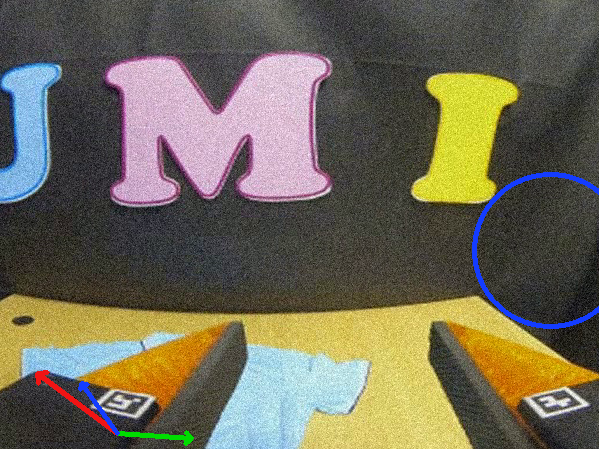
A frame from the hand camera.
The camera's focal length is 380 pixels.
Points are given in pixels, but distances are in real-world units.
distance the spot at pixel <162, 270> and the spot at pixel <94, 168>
Approximately 27.4 cm.
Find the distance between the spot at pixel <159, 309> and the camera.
Approximately 78.2 cm.
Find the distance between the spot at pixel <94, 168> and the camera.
Approximately 65.5 cm.
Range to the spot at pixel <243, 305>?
Approximately 80.0 cm.
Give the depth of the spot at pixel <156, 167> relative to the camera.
Approximately 67.7 cm.
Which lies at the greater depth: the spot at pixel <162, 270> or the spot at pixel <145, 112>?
The spot at pixel <162, 270>.
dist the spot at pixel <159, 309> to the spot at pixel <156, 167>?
Approximately 35.7 cm.
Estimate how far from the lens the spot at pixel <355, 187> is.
Approximately 76.4 cm.
